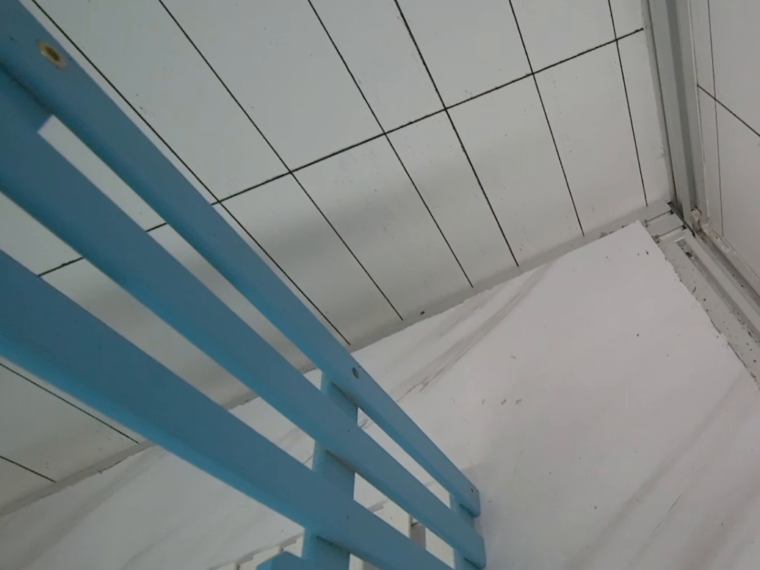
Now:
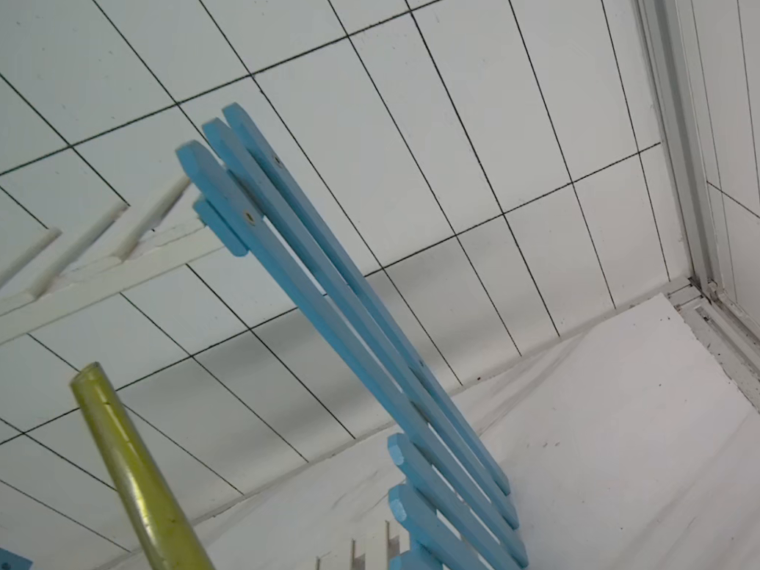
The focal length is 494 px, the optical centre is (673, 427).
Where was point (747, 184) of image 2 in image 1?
[749, 94]
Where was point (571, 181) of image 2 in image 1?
[532, 71]
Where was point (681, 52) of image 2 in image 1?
out of view
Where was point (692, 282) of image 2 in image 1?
[673, 208]
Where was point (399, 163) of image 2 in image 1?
[300, 30]
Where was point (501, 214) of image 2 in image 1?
[443, 111]
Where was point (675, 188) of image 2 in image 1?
[657, 90]
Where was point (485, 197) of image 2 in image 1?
[420, 86]
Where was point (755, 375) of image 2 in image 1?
[745, 326]
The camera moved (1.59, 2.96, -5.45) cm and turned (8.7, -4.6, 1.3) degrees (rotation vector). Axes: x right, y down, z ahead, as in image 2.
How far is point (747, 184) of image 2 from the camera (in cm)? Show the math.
In image 1: (749, 94)
Lens distortion: small, but non-square pixels can throw off triangulation
Estimated depth: about 45.1 cm
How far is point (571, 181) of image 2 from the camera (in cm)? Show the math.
In image 1: (532, 71)
Lens distortion: small, but non-square pixels can throw off triangulation
Estimated depth: about 51.7 cm
